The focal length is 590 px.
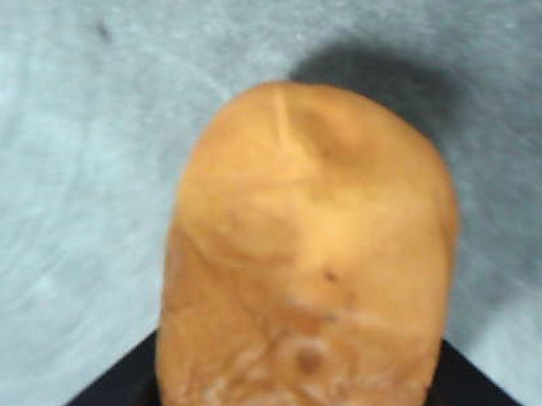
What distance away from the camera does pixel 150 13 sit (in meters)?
0.14

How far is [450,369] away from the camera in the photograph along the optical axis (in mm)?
95

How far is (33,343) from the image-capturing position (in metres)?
0.17

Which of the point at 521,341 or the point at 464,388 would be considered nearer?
the point at 464,388

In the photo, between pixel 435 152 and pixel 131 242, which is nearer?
pixel 435 152

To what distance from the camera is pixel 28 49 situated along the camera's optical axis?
0.481ft

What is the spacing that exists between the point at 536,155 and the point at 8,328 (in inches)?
5.77

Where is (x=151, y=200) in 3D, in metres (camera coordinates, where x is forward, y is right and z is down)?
(0.151, -0.030, -0.001)

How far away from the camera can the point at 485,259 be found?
138 millimetres

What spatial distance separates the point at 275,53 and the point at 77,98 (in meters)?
0.05

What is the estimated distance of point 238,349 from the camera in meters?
0.10

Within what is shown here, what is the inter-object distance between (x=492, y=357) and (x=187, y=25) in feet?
0.35

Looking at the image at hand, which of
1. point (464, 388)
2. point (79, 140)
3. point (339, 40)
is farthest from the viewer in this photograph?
point (79, 140)

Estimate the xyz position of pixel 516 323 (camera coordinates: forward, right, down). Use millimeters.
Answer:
(141, 58, 28)

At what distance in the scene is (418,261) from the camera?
0.09 metres

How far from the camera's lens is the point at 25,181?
0.16 metres

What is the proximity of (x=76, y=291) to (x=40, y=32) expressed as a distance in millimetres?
68

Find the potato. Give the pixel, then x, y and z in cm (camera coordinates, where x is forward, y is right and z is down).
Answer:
(304,312), at (9.3, 0.5, 1.7)
